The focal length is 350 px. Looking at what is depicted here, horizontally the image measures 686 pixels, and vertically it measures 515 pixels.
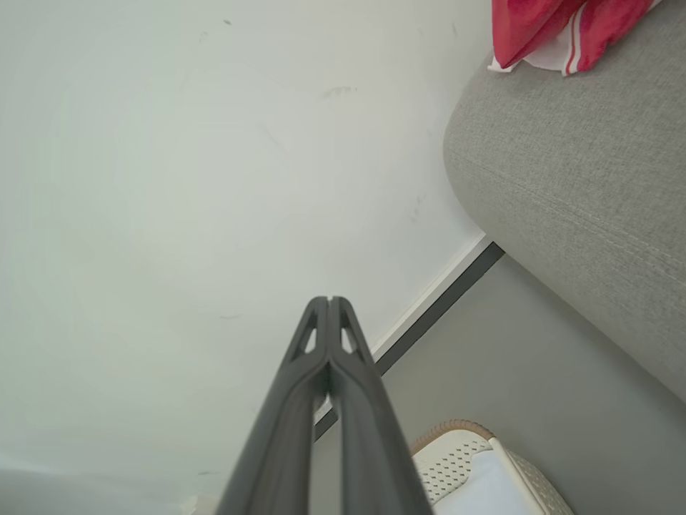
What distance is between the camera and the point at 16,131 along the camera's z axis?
1.522 feet

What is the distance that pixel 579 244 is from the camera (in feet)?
0.775

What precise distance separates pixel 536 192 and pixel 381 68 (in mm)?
343

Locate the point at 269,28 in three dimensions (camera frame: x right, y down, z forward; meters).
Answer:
(-0.098, -0.301, 0.470)

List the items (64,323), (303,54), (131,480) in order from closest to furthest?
(303,54), (64,323), (131,480)

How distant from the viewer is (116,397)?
70.2cm

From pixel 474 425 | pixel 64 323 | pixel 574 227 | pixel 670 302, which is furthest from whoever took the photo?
pixel 64 323

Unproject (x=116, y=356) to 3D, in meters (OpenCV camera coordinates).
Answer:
(-0.453, 0.196, 0.656)

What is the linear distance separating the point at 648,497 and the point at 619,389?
0.125m

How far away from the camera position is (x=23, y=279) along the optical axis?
1.826ft

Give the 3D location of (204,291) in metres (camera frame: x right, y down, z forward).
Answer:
(-0.256, 0.062, 0.627)

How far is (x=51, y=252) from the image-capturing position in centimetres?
54.6

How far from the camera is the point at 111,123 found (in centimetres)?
48.4

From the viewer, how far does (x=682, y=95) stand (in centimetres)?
18.4

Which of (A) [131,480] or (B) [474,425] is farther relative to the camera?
(A) [131,480]

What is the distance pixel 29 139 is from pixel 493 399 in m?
0.801

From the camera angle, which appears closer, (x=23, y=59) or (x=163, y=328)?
(x=23, y=59)

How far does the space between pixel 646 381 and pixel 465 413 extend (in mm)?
265

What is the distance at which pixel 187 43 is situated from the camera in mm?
461

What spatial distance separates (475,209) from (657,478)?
0.362m

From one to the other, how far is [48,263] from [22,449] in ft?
1.778

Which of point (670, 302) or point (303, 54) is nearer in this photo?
point (670, 302)

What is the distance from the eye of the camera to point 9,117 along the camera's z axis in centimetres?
45.5
